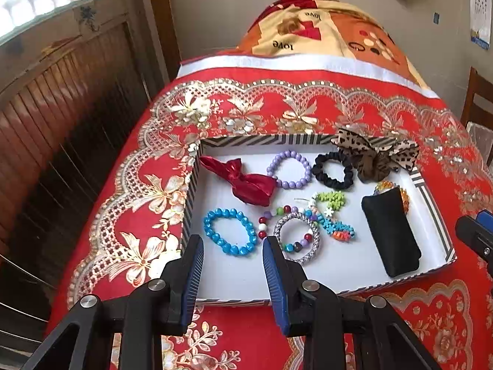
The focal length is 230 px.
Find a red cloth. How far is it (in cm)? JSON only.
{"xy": [272, 116], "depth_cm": 41.3}
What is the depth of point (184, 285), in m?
0.080
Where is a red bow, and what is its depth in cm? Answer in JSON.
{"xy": [244, 183], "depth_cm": 26.8}
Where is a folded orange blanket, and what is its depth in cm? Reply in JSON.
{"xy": [328, 38], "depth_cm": 45.9}
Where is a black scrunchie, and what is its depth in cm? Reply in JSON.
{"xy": [332, 171], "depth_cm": 31.5}
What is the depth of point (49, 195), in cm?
32.8
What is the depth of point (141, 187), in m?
0.328
